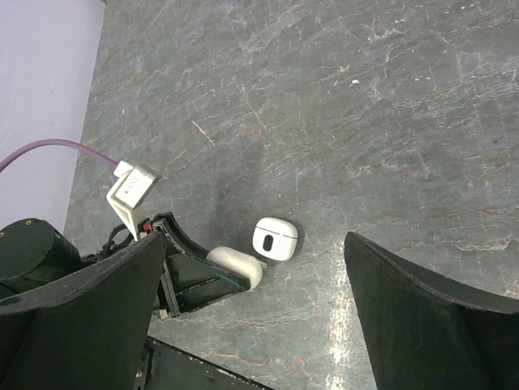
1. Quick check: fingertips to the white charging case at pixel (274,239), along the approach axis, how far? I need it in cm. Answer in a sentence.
Ignoring sideways offset, the white charging case at pixel (274,239) is ahead of the fingertips along the gripper's pointing direction by 11.2 cm.
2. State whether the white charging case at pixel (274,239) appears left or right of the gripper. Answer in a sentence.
The white charging case at pixel (274,239) is positioned to the gripper's right.
